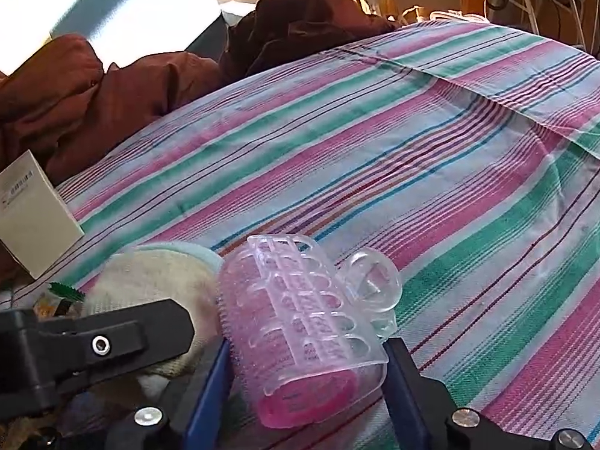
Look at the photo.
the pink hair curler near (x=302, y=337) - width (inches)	2.2
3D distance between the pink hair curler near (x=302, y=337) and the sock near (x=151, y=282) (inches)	2.6
